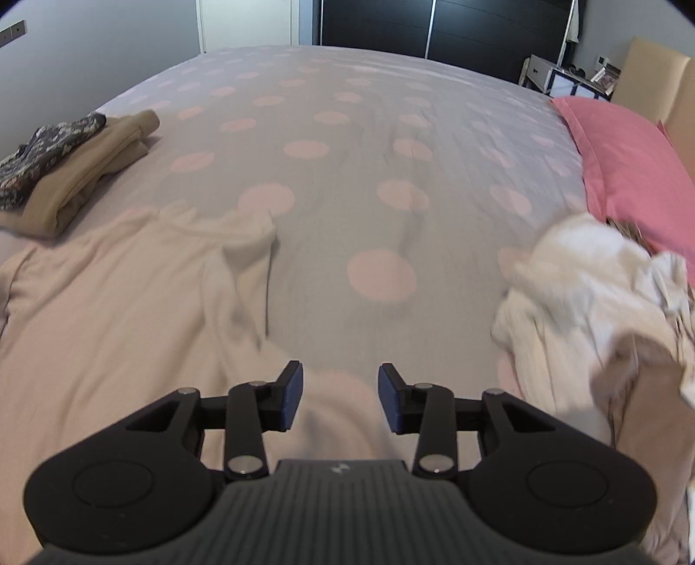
Please tell me the depth of the spot at [419, 176] as seen from the camera. A rough figure will do. Spell it out.
four hundred sixty millimetres
Given 400 millimetres, is the spot at [617, 369] nearer the camera than that? Write 1 for yes and 0 for no.
1
What is the distance between the spot at [223, 338] and the spot at [419, 176], measured point to point? A rough figure will do. Spell it out.
three hundred seventy-seven millimetres
Which is nearer to the camera, would you say: the spot at [142, 81] or the spot at [190, 94]?
the spot at [190, 94]
What's the camera depth reading for the spot at [223, 338]? A rough figure will do. Spell it out.
two hundred sixteen millimetres
The spot at [123, 501] closer than 20 millimetres to the lens? Write 1 for yes and 0 for no.
0
